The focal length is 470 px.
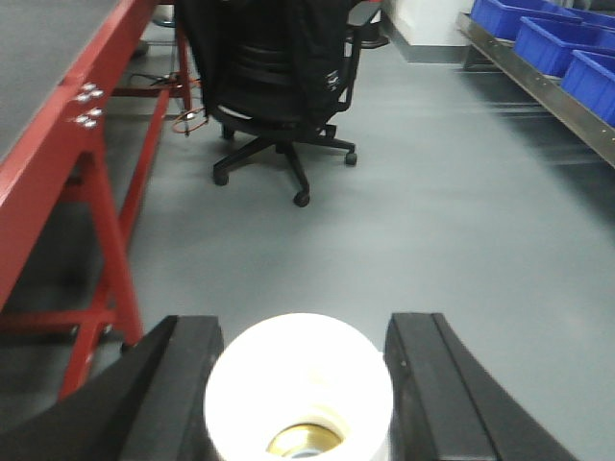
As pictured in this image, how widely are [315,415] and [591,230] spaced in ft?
6.713

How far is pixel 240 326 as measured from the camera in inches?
53.18

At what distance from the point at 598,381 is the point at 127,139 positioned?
1.876m

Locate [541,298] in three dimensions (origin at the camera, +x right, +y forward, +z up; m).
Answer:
(0.785, 1.532, -0.285)

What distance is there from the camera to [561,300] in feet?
5.035

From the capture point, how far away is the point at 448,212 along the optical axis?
1841 millimetres

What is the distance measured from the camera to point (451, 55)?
2918mm

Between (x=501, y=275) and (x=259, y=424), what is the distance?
166.0cm

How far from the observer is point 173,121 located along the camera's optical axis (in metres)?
2.185

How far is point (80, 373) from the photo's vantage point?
1100mm

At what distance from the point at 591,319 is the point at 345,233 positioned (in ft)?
2.655

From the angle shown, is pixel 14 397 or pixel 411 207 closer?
pixel 14 397

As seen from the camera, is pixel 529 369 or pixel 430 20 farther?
pixel 430 20

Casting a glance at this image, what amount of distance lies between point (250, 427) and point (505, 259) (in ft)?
5.690

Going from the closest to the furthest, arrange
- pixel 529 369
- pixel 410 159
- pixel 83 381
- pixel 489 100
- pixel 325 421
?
pixel 325 421 < pixel 83 381 < pixel 529 369 < pixel 410 159 < pixel 489 100

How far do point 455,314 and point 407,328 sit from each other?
145.7 cm

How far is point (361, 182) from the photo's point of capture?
1941 mm

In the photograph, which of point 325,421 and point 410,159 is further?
point 410,159

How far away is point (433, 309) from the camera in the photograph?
1460 mm

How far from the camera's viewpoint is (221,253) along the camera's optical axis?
157.1 cm

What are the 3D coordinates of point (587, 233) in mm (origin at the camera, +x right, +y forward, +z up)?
(1097, 1802, -92)

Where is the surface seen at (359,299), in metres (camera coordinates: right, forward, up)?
(0.196, 1.467, -0.278)

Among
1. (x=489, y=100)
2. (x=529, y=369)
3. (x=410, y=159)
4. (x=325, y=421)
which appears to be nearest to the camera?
(x=325, y=421)
